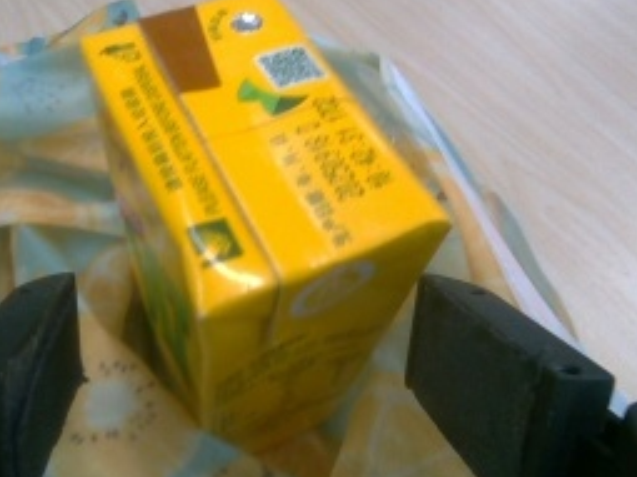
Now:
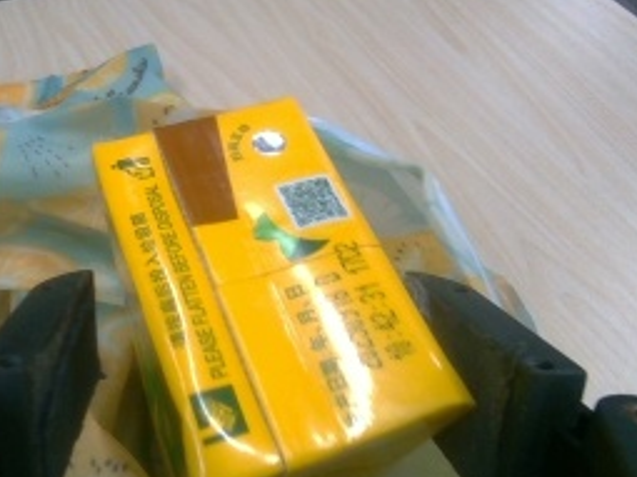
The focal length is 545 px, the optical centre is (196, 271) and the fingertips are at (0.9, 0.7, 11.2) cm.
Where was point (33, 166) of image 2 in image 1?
[27, 103]
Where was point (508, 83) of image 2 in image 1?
[483, 18]
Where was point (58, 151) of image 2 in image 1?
[50, 89]
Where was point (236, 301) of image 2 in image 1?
[224, 151]
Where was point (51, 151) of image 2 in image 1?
[43, 90]
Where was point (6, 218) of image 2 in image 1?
[0, 166]
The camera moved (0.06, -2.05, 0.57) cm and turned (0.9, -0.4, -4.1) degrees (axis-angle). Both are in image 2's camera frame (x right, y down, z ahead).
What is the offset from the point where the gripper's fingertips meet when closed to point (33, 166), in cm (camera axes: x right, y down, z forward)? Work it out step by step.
In image 1: (27, 103)
Lens distortion: small
Corrected for the turn = (27, 103) rotated by (-0.9, 0.4, 4.1) degrees = (44, 101)
Shift in y = 101 - 166 = -65 px
Pixels from centre = 101 - 271 = -170 px
Depth = (focal length * move down - pixels from centre * move ahead) / shift = (545 * (-2.05) - (-170) * 0.57) / (-65) = (-1117.25 - (-96.9)) / (-65) = -1020.35 / (-65) = 15.7 cm
Right of the camera = (x - centre x) * depth / focal length = (33 - 196) * 15.7 / 545 = -4.7 cm
Down from the camera = (y - centre y) * depth / focal length = (166 - 271) * 15.7 / 545 = -3.0 cm
From the fingertips = (right, down, depth) - fingertips = (-4.7, -3.0, 15.7) - (0.9, 0.7, 11.2) = (-5.6, -3.7, 4.5) cm
Between the fingers? no
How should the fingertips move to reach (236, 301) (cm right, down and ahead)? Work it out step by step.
In image 1: (224, 151)
Lens distortion: small
Corrected for the turn = (224, 151) rotated by (-0.9, 0.4, 4.1) degrees = (236, 162)
Shift in y = 162 - 301 = -139 px
Pixels from centre = 162 - 271 = -109 px
Depth = (focal length * move down - pixels from centre * move ahead) / shift = (545 * (-2.05) - (-109) * 0.57) / (-139) = (-1117.25 - (-62.13)) / (-139) = -1055.12 / (-139) = 7.6 cm
Right of the camera = (x - centre x) * depth / focal length = (236 - 196) * 7.6 / 545 = 0.6 cm
Down from the camera = (y - centre y) * depth / focal length = (301 - 271) * 7.6 / 545 = 0.4 cm
From the fingertips = (right, down, depth) - fingertips = (0.6, 0.4, 7.6) - (0.9, 0.7, 11.2) = (-0.3, -0.3, -3.6) cm
Between the fingers? maybe
